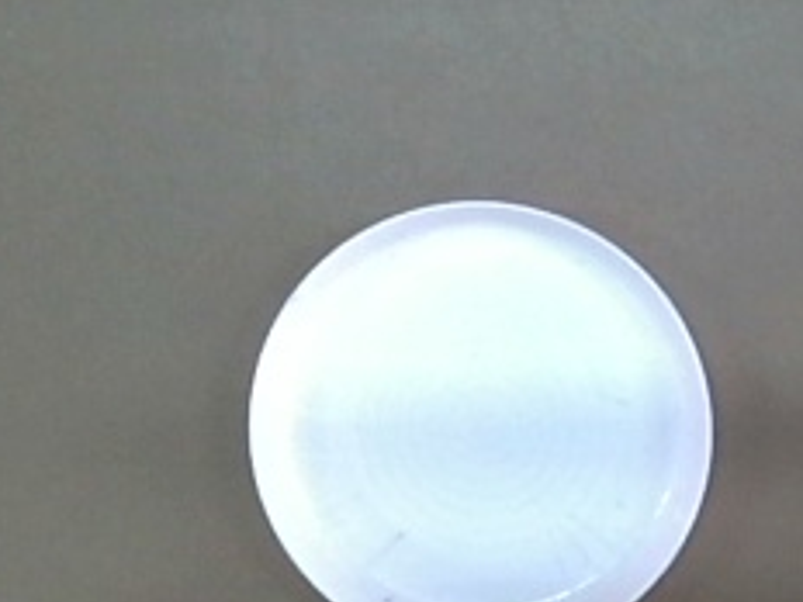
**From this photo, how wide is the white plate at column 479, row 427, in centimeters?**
18.5cm

